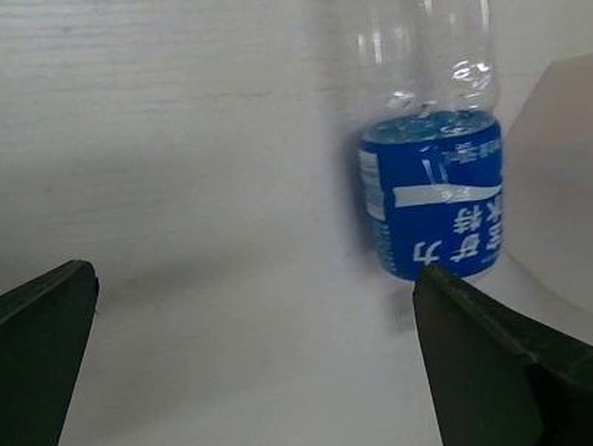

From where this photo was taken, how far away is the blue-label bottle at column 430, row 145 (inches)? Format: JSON {"answer_in": 10}
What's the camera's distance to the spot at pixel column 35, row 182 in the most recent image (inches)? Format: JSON {"answer_in": 9}
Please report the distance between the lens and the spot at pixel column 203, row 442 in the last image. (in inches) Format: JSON {"answer_in": 12}
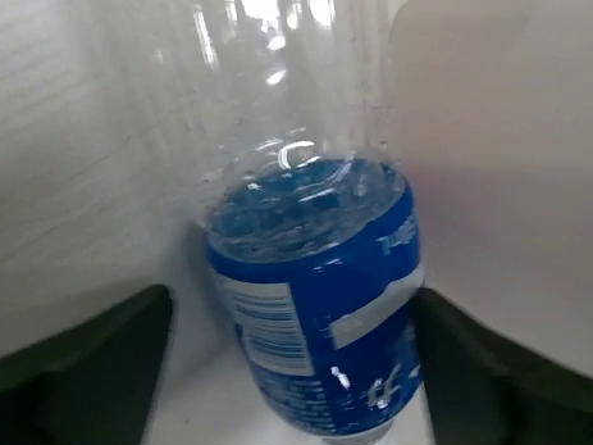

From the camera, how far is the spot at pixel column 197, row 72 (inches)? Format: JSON {"answer_in": 6}
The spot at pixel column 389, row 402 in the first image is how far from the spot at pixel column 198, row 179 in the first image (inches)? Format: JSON {"answer_in": 7}
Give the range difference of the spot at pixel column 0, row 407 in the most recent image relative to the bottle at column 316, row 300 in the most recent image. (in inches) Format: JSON {"answer_in": -2}
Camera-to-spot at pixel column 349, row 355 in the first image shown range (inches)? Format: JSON {"answer_in": 13}
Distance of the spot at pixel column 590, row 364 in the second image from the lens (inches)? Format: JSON {"answer_in": 6}
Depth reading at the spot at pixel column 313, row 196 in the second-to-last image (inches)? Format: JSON {"answer_in": 11}
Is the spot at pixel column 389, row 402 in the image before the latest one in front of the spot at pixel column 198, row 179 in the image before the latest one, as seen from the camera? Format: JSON {"answer": false}
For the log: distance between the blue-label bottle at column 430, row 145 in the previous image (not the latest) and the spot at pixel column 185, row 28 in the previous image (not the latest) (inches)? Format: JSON {"answer_in": 5}
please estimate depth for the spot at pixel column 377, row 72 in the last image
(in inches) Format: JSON {"answer_in": 8}
